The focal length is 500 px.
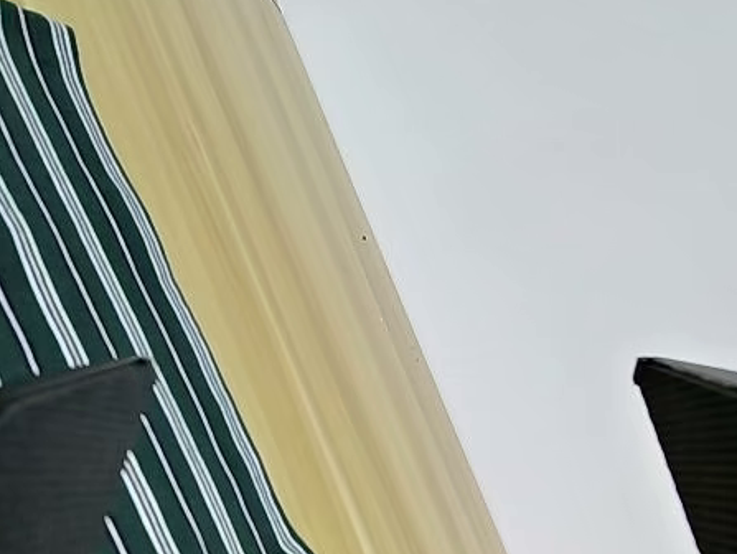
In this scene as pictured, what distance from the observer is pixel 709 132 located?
0.548 meters

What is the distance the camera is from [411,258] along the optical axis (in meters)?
0.630

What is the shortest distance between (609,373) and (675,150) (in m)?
0.244

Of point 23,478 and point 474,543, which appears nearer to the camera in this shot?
point 23,478

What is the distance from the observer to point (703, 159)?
1.800 feet

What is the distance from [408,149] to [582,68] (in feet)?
0.660

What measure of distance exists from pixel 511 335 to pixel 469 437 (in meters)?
0.137

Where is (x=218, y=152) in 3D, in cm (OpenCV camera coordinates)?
(-11.5, -9.5, 39.1)

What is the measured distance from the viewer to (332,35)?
2.165ft

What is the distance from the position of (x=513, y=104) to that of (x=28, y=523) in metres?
0.619

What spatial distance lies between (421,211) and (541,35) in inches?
8.87

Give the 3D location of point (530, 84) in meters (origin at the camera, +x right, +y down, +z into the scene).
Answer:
(0.178, -0.211, 0.596)

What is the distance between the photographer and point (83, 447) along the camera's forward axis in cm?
7.1

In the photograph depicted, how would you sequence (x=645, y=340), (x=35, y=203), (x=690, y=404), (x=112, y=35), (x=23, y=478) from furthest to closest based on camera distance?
(x=645, y=340) → (x=112, y=35) → (x=35, y=203) → (x=690, y=404) → (x=23, y=478)

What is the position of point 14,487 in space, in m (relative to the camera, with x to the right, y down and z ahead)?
(-0.044, 0.026, 0.057)

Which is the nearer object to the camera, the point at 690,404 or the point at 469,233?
the point at 690,404

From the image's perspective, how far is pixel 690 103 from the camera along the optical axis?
553 millimetres

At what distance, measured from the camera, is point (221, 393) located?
0.272 m

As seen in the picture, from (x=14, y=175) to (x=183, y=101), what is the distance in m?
0.189

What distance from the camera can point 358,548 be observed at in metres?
0.336

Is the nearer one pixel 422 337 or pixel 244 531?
pixel 244 531

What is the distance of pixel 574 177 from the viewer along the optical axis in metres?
0.582

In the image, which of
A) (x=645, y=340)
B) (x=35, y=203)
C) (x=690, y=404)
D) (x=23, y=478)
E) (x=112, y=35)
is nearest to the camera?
(x=23, y=478)
